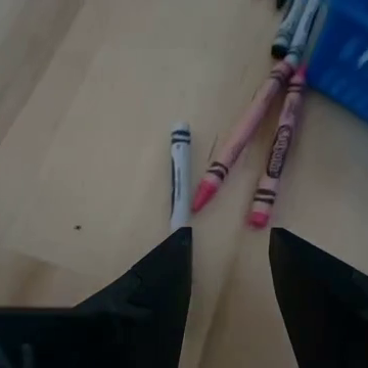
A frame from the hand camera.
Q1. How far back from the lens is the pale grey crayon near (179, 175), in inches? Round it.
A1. Approximately 6 inches.

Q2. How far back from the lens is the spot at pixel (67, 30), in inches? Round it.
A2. Approximately 7 inches.

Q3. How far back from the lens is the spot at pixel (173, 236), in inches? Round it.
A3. Approximately 4 inches.

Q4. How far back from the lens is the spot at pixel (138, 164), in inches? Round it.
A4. Approximately 6 inches.

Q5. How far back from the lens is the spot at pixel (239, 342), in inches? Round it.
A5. Approximately 5 inches.

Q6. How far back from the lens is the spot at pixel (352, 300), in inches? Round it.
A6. Approximately 2 inches.

